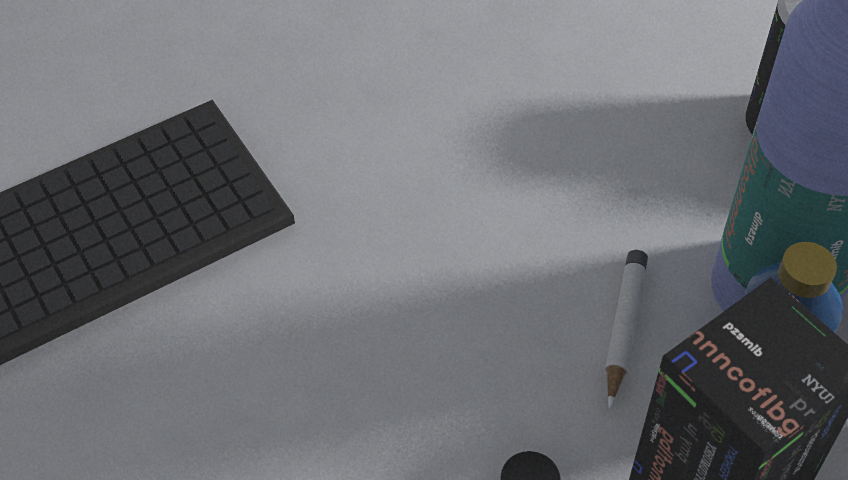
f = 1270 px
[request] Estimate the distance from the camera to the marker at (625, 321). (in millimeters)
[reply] Approximately 835mm.
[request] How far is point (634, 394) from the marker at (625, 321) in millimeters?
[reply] It comes to 49mm.
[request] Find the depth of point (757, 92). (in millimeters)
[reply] 917mm.
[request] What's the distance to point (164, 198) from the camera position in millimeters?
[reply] Roughly 897mm from the viewpoint.
